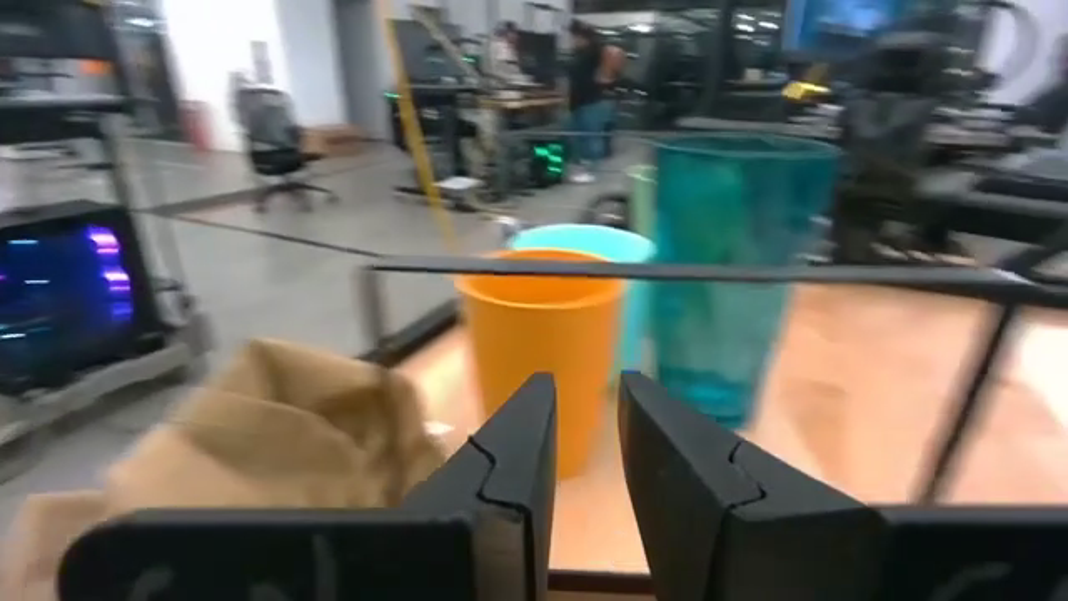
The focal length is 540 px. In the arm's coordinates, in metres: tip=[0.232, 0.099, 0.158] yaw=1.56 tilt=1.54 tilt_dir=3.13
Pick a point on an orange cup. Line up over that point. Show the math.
Orange cup: pixel (543, 319)
Spot straight below the gripper: below the picture
Gap right in the picture ≈ -0.008 m
Gap up in the picture ≈ 0.115 m
Picture right, in the arm's axes = (cos(yaw), sin(yaw)) = (cos(1.56), sin(1.56)) = (0.011, 1.000)
Picture up, in the arm's axes = (-sin(yaw), cos(yaw)) = (-1.000, 0.011)
Move = gap right × picture right + gap up × picture up = -0.008 × (0.011, 1.000) + 0.115 × (-1.000, 0.011) = (-0.115, -0.007) m
New position = tip + move = (0.232, 0.099) + (-0.115, -0.007) = (0.117, 0.092) m
Length of the move = √((-0.115)² + (-0.007)²) = 0.115 m
Lined up to begin with (within 0.02 m)? 0.115 ≥ 0.02, so no
